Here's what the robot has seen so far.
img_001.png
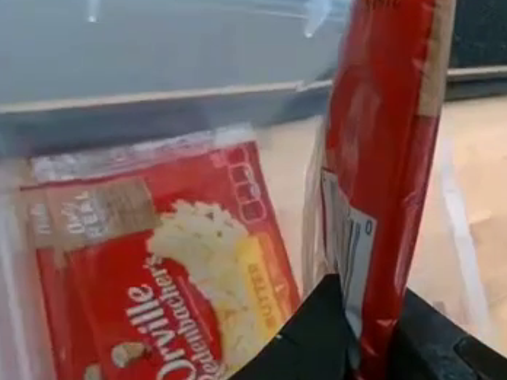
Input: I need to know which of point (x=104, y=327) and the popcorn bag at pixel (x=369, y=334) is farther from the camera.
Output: Point (x=104, y=327)
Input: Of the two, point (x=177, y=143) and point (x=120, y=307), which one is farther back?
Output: Point (x=177, y=143)
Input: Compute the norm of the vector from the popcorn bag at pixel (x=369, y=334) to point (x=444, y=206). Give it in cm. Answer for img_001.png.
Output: 34.8 centimetres
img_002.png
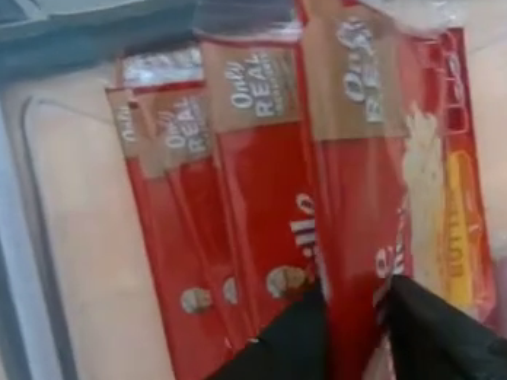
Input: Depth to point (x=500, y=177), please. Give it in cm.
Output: 24.7 centimetres
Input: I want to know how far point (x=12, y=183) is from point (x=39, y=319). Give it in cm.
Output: 6.9 centimetres
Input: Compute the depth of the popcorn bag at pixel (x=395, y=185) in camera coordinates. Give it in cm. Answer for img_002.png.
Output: 10.0 centimetres
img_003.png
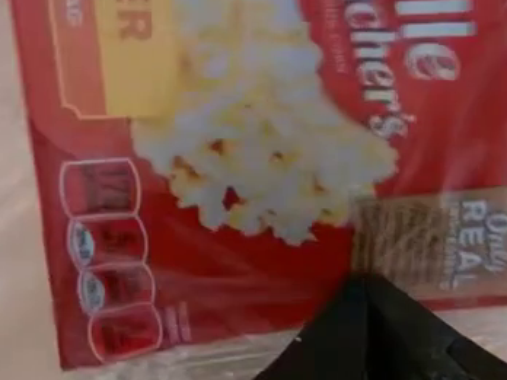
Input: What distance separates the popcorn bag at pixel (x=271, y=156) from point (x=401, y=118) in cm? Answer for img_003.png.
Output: 3.0 centimetres
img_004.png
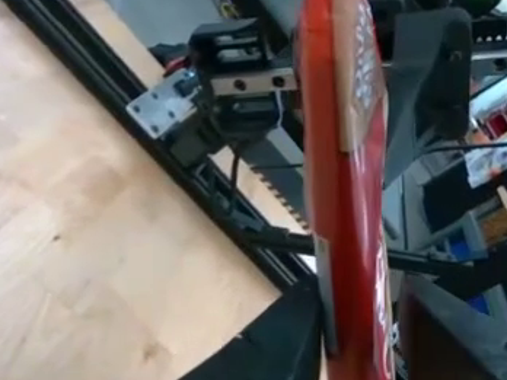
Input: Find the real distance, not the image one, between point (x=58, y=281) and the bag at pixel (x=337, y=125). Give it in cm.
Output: 37.9 centimetres
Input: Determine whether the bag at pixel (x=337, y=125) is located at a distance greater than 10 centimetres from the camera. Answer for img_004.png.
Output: No
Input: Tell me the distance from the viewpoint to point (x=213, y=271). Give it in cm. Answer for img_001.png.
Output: 24.0 centimetres
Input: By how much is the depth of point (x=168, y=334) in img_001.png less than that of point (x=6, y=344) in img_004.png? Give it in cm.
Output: 12.8 centimetres
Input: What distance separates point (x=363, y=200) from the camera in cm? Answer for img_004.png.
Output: 8.9 centimetres
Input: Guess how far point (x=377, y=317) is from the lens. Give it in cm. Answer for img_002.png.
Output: 9.2 centimetres
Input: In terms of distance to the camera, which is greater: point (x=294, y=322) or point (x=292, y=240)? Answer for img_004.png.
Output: Point (x=292, y=240)
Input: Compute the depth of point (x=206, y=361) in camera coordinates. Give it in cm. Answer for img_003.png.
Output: 10.3 centimetres
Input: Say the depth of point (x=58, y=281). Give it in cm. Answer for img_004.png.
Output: 41.1 centimetres
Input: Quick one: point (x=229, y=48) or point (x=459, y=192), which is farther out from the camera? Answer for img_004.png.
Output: Point (x=459, y=192)
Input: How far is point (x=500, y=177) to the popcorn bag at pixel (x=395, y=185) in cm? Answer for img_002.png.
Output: 18.1 centimetres
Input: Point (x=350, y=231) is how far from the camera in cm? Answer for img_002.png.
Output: 9.0 centimetres
